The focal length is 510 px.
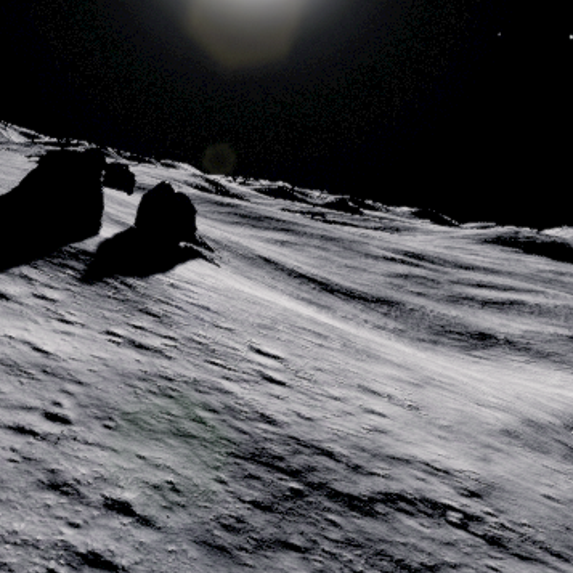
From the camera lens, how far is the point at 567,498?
18459 mm

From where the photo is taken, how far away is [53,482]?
1055 centimetres

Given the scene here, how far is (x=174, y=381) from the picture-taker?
16783mm

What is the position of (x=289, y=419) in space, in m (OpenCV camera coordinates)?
(-0.07, 4.09, 16.97)

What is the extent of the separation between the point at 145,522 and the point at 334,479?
5683 mm

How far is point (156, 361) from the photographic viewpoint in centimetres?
1786

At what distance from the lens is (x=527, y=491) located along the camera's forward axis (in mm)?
17855

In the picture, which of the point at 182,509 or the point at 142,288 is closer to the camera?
the point at 182,509

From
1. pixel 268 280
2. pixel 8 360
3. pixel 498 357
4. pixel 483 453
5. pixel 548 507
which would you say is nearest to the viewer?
pixel 8 360

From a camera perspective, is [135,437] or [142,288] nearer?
[135,437]

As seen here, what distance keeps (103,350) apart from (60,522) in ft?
27.3

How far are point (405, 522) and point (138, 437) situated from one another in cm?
677

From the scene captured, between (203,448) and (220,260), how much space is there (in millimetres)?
44616

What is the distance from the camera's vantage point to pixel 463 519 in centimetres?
1482

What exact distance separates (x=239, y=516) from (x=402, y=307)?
7233cm

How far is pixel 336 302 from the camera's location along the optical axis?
7058 cm

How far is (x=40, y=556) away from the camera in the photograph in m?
8.80

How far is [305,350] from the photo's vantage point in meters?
25.6

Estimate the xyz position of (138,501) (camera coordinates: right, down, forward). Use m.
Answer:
(-3.16, 4.43, 10.96)

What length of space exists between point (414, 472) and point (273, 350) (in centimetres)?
877

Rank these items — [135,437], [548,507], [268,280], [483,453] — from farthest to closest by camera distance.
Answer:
[268,280]
[483,453]
[548,507]
[135,437]

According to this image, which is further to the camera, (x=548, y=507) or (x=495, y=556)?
(x=548, y=507)

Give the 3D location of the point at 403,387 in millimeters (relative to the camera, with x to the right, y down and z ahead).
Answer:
(5008, 4406, 25107)
